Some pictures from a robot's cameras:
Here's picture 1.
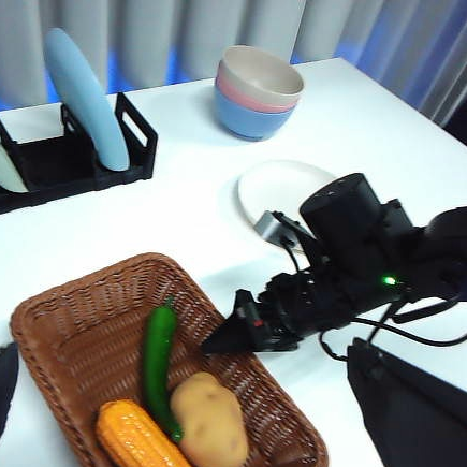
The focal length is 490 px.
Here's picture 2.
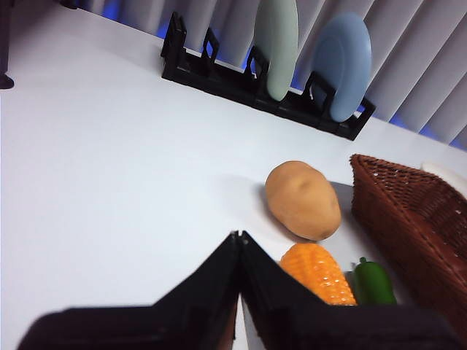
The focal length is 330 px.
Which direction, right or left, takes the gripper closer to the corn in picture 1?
left

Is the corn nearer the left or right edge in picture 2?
right

